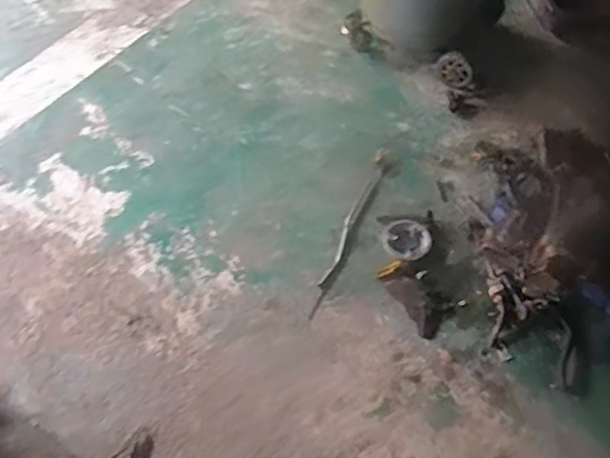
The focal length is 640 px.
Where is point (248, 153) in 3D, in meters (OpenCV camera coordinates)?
(-0.156, -0.206, 1.754)

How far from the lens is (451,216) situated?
5.423 ft

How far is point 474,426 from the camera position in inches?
53.05

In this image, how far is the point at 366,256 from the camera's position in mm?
1581

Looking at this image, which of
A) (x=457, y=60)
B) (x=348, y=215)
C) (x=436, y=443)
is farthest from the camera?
(x=457, y=60)

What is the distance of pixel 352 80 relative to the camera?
1.996 m

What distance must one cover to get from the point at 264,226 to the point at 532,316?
66.9 centimetres

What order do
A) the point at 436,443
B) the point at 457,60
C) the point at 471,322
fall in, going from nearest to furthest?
the point at 436,443 → the point at 471,322 → the point at 457,60

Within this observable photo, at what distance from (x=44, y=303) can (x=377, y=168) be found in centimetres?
90.1

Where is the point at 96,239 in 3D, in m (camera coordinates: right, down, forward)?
(-0.516, 0.026, 1.587)

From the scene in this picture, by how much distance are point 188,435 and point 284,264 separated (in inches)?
17.68

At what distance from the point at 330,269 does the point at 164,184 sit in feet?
1.614

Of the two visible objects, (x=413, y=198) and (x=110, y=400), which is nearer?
(x=110, y=400)

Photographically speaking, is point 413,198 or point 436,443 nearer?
point 436,443

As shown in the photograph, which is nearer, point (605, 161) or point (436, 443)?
point (436, 443)

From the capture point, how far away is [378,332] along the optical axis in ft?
4.818

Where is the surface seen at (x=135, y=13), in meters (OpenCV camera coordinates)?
(-0.540, -0.685, 2.039)

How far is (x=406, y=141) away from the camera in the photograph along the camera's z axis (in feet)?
5.820

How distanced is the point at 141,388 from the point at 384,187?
0.794 meters

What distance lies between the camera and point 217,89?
1.852 meters

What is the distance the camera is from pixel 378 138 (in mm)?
1776

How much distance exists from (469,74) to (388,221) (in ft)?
1.897

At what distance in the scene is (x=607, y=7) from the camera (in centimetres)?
207.2
